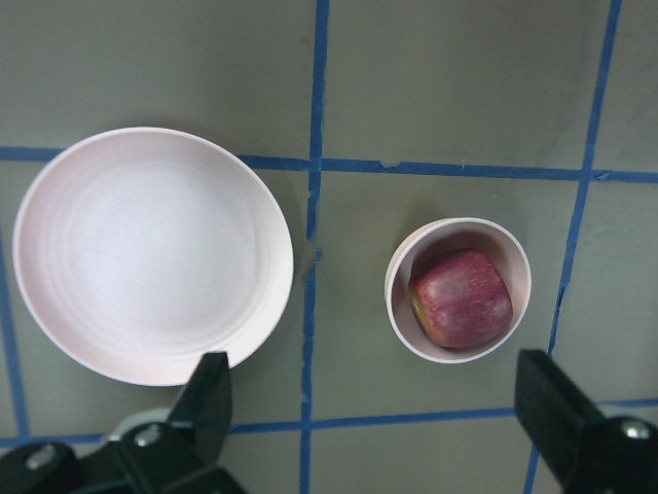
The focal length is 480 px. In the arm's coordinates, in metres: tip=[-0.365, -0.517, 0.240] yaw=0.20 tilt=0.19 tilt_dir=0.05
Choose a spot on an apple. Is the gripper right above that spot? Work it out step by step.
Apple: pixel (460, 295)
Going straight down, the gripper lands at: (300, 224)
Offset right in the picture ≈ 0.112 m
Offset up in the picture ≈ -0.047 m
Picture right, in the arm's axes = (cos(yaw), sin(yaw)) = (cos(0.20), sin(0.20)) = (0.980, 0.199)
Picture up, in the arm's axes = (-sin(yaw), cos(yaw)) = (-0.199, 0.980)
Move = offset right * picture right + offset up * picture up = 0.112 * (0.980, 0.199) + (-0.047) * (-0.199, 0.980) = (0.119, -0.024) m
New position = tip + move = (-0.365, -0.517) + (0.119, -0.024) = (-0.246, -0.541) m
Length of the move = sqrt(0.119^2 + (-0.024)^2) = 0.121 m
Lined up (within 0.02 m)? 0.121 >= 0.02, so no
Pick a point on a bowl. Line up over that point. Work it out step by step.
Bowl: pixel (480, 239)
Going straight down, the gripper lands at: (300, 224)
Offset right in the picture ≈ 0.148 m
Offset up in the picture ≈ -0.016 m
Picture right, in the arm's axes = (cos(yaw), sin(yaw)) = (cos(0.20), sin(0.20)) = (0.980, 0.199)
Picture up, in the arm's axes = (-sin(yaw), cos(yaw)) = (-0.199, 0.980)
Move = offset right * picture right + offset up * picture up = 0.148 * (0.980, 0.199) + (-0.016) * (-0.199, 0.980) = (0.148, 0.014) m
New position = tip + move = (-0.365, -0.517) + (0.148, 0.014) = (-0.217, -0.503) m
Length of the move = sqrt(0.148^2 + 0.014^2) = 0.149 m
Lined up before moving (within 0.02 m)? 0.149 >= 0.02, so no
